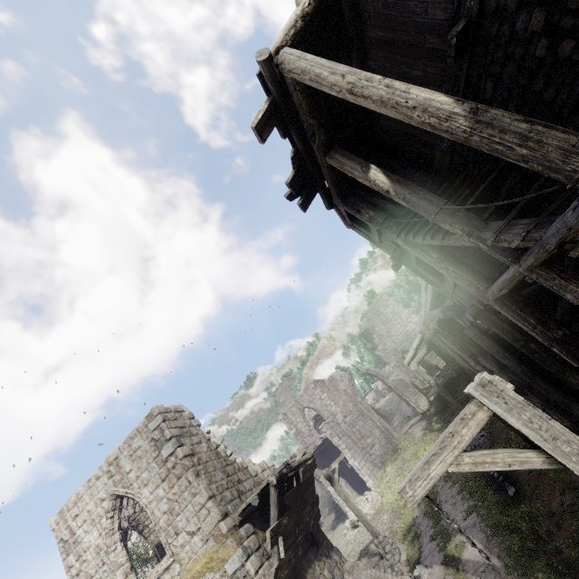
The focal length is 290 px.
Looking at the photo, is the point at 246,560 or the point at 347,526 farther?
the point at 347,526

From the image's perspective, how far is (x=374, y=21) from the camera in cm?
583

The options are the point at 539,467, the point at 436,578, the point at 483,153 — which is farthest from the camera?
the point at 436,578

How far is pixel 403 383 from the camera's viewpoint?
1201 inches

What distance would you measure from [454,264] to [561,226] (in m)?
3.75

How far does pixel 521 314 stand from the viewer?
6535mm

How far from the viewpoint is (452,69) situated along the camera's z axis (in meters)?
5.43

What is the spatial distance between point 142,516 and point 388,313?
27.8 m

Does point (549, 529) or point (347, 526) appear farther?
point (347, 526)

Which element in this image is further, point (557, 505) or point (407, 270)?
point (407, 270)

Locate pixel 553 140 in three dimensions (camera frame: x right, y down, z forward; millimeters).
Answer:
(2736, -1544, 3004)

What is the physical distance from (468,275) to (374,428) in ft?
91.4

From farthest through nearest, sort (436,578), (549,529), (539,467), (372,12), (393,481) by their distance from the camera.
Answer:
(393,481), (436,578), (549,529), (372,12), (539,467)

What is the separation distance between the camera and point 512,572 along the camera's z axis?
304 inches

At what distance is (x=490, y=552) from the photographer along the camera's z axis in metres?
8.78

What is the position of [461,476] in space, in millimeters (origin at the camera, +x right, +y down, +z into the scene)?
(8204, 8893, 13781)

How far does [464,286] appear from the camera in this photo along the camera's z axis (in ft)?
23.9

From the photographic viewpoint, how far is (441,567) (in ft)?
33.7

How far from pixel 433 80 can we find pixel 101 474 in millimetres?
16456

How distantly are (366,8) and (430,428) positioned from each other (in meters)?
25.7

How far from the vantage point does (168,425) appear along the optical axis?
11.3 meters

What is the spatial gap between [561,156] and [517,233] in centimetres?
170

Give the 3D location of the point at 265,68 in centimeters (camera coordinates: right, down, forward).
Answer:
(-45, -411, 538)
